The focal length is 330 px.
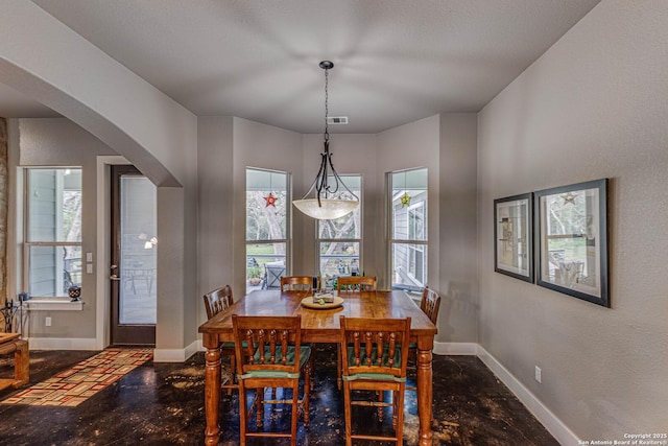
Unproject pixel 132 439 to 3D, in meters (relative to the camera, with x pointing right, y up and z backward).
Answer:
(-1.45, -1.55, -2.34)

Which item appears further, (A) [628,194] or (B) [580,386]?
(B) [580,386]

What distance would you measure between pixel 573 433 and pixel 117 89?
167 inches

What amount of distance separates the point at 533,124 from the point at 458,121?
1267mm

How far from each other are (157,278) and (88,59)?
227 cm

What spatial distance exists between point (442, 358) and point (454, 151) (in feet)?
7.96

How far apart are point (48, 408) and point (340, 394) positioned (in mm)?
2440

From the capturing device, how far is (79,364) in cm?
359

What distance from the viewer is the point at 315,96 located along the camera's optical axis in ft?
11.3

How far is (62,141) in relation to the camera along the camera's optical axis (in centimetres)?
400

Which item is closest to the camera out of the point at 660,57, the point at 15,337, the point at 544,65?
the point at 660,57

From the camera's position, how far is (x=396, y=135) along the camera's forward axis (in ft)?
14.7

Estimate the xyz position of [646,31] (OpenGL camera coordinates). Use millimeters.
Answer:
(1579, 965, -1645)

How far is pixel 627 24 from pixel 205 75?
3.02 metres

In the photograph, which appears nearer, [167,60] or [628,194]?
[628,194]

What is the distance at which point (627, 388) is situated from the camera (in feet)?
5.80

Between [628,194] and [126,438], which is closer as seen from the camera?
[628,194]

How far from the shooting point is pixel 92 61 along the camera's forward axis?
2438 millimetres

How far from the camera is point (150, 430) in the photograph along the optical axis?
7.98 feet

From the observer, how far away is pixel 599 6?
1.94 m

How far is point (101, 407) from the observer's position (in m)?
2.73

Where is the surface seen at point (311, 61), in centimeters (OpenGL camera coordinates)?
(-19, 134, -270)

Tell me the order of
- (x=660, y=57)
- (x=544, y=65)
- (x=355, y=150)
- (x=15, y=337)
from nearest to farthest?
1. (x=660, y=57)
2. (x=544, y=65)
3. (x=15, y=337)
4. (x=355, y=150)
